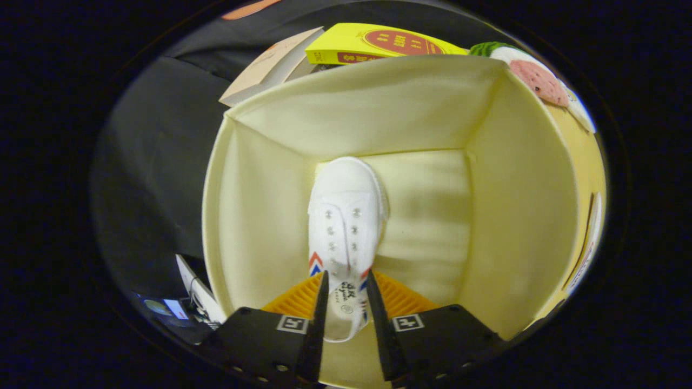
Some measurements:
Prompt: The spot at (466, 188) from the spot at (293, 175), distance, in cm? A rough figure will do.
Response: Around 19 cm.

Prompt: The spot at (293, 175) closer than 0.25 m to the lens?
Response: Yes.

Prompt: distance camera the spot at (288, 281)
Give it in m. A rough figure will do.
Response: Around 0.16 m.

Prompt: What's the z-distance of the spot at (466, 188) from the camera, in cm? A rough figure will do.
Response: Around 17 cm.

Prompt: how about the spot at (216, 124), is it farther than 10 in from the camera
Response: Yes.

